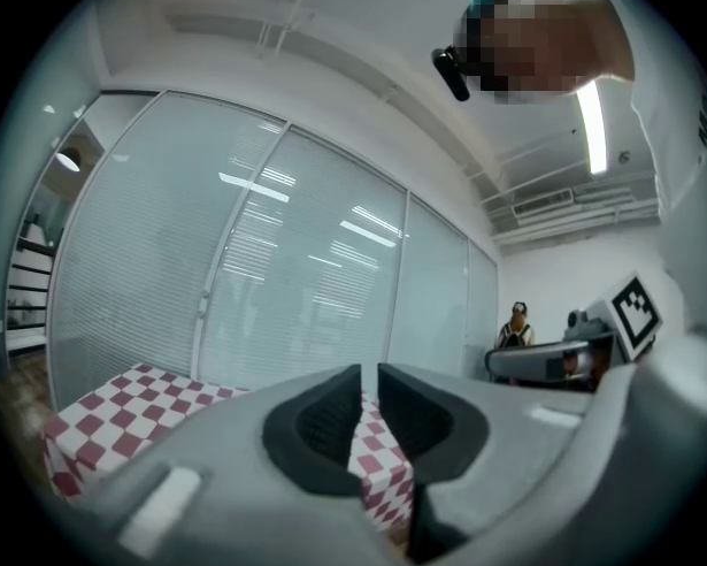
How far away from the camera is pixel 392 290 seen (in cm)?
130.3

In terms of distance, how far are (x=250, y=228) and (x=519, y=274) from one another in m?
3.828

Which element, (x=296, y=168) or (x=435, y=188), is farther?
(x=435, y=188)

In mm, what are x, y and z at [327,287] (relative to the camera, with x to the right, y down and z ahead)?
(-161, 25, 1047)

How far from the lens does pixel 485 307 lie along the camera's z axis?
214.2cm

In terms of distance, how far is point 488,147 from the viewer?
162.8 cm

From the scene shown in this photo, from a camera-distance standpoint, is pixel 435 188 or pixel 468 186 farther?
pixel 468 186

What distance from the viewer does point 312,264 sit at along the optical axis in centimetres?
101.5

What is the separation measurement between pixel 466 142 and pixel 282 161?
92.84 inches

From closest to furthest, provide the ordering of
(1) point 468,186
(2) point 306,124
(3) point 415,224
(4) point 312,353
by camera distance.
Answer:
(4) point 312,353
(2) point 306,124
(3) point 415,224
(1) point 468,186

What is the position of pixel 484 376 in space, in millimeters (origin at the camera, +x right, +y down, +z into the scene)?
(1961, 1426, 2042)

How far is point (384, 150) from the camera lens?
1.450 m

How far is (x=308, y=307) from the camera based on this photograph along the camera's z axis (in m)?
0.979

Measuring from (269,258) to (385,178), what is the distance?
1.216 m

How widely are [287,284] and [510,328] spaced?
255.1 cm

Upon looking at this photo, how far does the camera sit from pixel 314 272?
101.7cm

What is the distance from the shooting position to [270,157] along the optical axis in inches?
36.33

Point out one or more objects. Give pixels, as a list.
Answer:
- checked cloth [115, 403]
